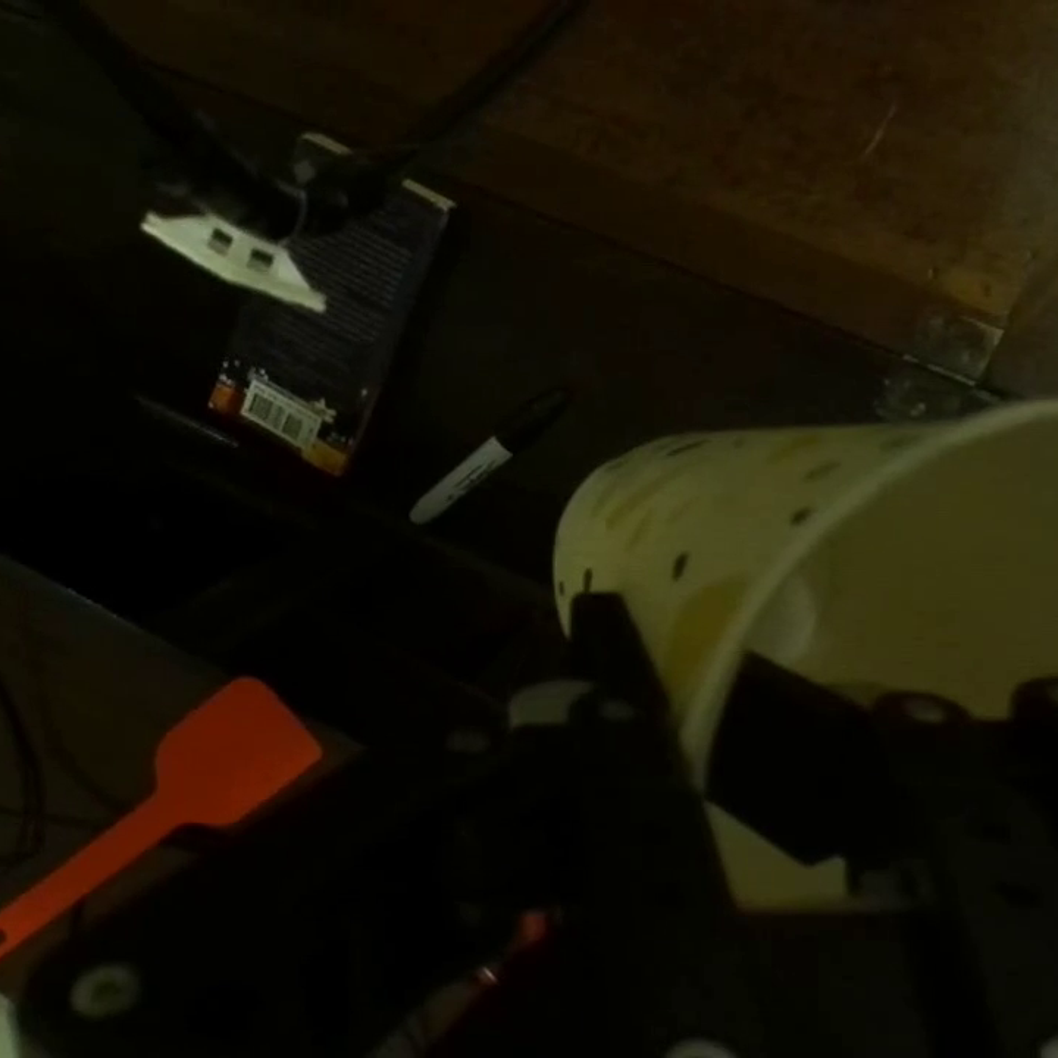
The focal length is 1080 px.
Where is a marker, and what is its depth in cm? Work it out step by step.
Location: (531, 420)
Edge pixels: (416, 523), (566, 389)
Size in the image = sqrt((566 - 416)^2 + (523 - 389)^2) = 201 px
Real size: about 13.8 cm
Distance = focal length * real size / size in the image = 1080 * 13.8 / 201 = 74.1 cm
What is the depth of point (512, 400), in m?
0.70
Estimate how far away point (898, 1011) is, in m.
0.08
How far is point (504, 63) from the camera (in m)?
0.64
